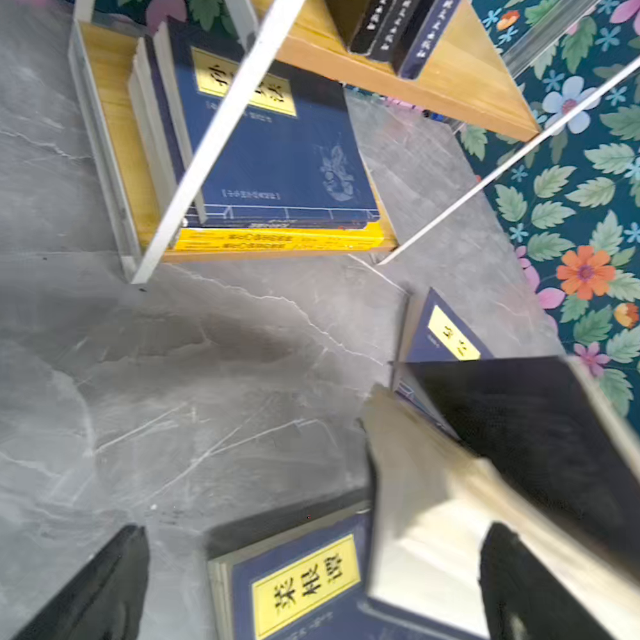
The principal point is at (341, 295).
Give the coordinates of the dark navy book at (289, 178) relative to where the fingertips meet when the gripper is closed, in centimetres, camera axes x right, y up, z backward. -> (-2.2, 14.1, -23.8)
Assuming the axes x right, y up, z backward, what is the location of the yellow label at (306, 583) in centimetres relative to the camera? -> (-0.8, -17.6, -28.9)
